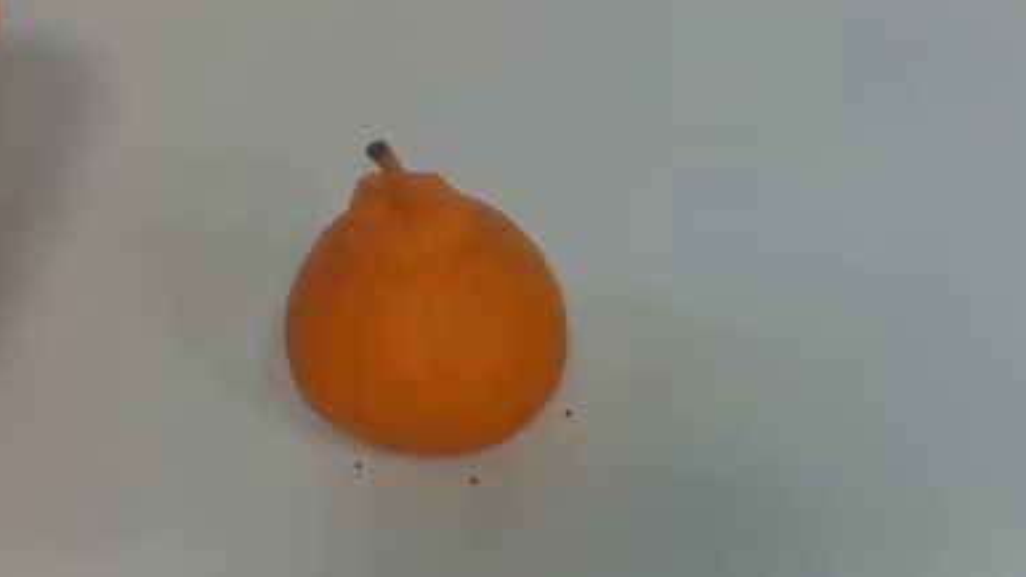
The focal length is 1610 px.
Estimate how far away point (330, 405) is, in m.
0.46
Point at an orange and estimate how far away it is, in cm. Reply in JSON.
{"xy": [426, 323], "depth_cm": 43.4}
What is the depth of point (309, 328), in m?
0.45
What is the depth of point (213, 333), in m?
0.52
